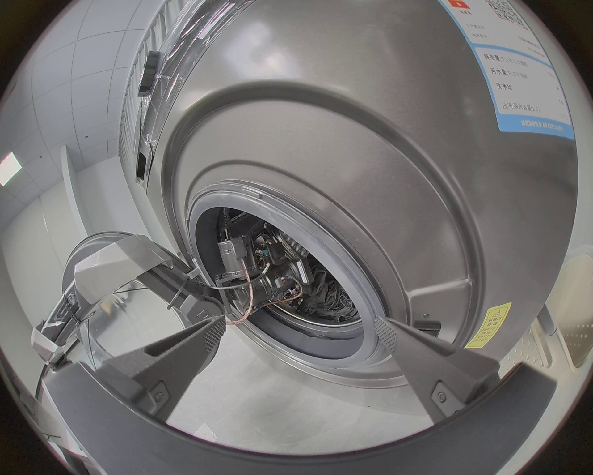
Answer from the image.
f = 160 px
Question: How far into the scene is the surface at (x=414, y=314), counting from the camera, in m?
Answer: ~0.097 m

Question: Can you measure the surface at (x=255, y=103) to the surface at (x=225, y=132), in m?
Answer: ~0.038 m

Question: distance camera the surface at (x=362, y=145)
(Unit: m)
Answer: ~0.064 m

Question: From the surface at (x=415, y=323), how far is the surface at (x=362, y=145), in m?
Answer: ~0.132 m

Question: distance from camera to the surface at (x=207, y=248), in m?
Answer: ~0.265 m

